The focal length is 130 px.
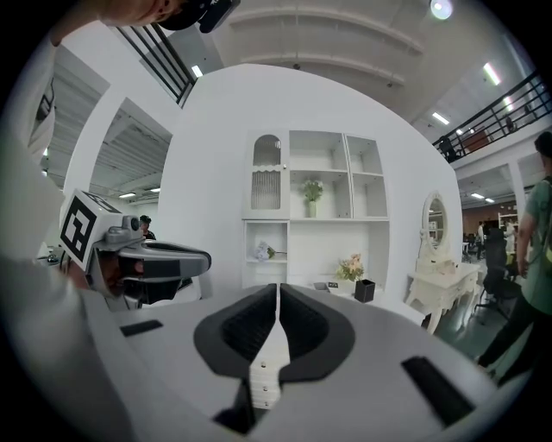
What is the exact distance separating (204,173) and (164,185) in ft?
1.831

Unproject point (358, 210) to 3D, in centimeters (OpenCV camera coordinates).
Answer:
(66.0, -9.3, 97.5)

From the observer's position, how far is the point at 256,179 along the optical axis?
2.613 ft

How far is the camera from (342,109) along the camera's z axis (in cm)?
94.9

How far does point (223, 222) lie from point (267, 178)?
52.0 cm

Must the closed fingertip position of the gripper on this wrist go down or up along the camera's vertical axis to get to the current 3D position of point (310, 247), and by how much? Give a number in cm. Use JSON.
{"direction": "down", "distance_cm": 15.3}

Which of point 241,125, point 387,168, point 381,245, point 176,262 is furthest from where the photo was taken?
point 241,125

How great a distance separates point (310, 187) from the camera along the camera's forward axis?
89.2cm

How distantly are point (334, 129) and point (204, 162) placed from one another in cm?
120.0

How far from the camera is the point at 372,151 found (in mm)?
824

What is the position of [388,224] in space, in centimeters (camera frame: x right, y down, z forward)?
(75.9, 1.8, 74.1)

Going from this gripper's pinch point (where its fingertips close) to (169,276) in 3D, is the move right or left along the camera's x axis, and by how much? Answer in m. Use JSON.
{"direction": "left", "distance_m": 0.109}

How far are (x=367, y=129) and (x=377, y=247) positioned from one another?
1063mm

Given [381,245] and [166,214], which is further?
[166,214]

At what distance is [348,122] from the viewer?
93.9cm

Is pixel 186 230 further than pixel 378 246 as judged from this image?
Yes

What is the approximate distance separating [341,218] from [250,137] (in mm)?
824

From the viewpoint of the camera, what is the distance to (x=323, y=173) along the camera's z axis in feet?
2.724

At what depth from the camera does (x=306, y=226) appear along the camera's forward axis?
3.353 ft

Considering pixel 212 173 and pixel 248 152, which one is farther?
pixel 212 173

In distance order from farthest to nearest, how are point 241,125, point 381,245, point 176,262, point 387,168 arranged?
point 241,125 → point 387,168 → point 381,245 → point 176,262

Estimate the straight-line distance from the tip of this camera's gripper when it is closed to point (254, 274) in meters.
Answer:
0.964

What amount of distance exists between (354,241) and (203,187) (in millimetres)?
1365

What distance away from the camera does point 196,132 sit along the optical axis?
1.070m

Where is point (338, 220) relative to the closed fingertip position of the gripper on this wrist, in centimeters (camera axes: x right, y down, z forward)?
(38.1, -5.8, 66.1)

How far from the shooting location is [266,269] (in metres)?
1.008

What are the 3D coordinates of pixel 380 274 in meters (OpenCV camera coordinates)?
(0.761, 0.398, 0.782)
